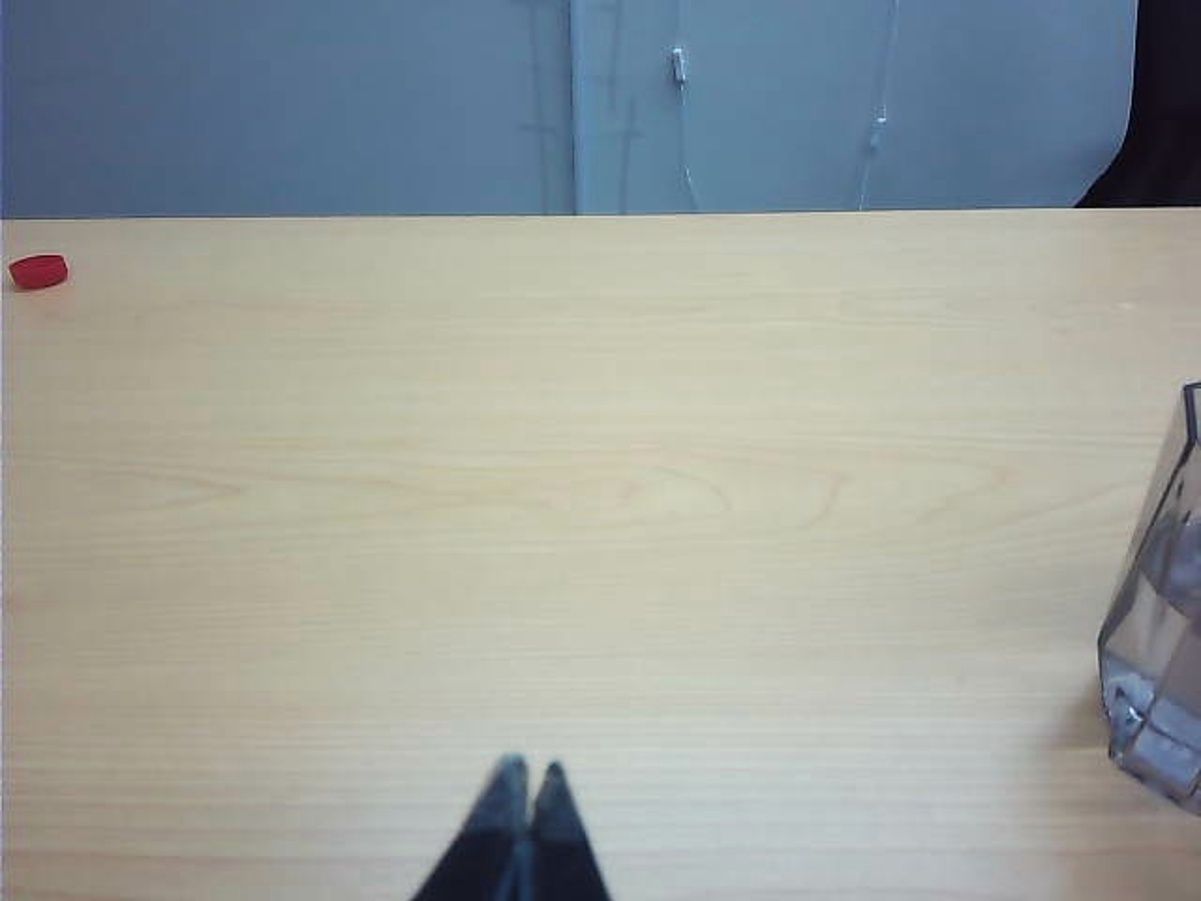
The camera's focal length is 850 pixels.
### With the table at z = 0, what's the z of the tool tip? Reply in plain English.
I'd estimate 0.134 m.

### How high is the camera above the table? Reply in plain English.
It's 0.217 m up.

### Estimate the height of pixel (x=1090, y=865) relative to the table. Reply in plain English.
Its height is 0.000 m.

